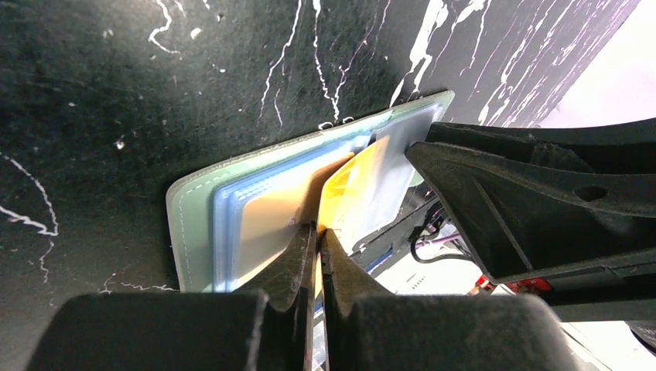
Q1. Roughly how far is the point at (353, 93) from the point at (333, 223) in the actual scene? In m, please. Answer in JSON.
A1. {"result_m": 0.065}

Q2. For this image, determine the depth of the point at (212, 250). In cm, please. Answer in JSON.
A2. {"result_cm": 11.6}

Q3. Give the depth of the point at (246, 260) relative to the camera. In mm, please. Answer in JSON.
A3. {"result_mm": 134}

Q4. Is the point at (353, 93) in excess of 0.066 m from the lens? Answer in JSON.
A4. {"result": true}

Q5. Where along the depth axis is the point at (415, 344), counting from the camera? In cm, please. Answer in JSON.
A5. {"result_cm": 3.0}

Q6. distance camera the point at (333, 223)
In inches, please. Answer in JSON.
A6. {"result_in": 6.3}

